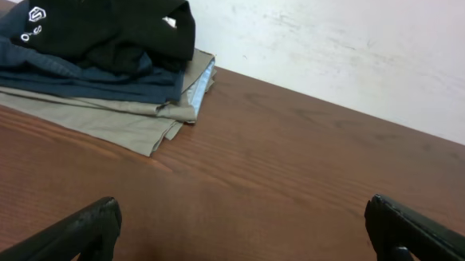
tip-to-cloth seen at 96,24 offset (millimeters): 202 left, then 32 up, then 297 forward
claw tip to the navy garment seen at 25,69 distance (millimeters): 359
